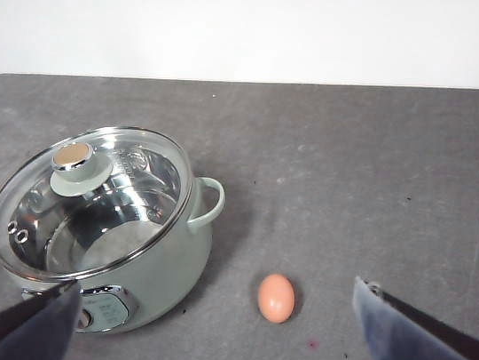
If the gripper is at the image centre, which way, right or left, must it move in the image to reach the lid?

left

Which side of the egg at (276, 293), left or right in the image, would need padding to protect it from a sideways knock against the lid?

left

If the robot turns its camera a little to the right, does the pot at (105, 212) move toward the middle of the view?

no

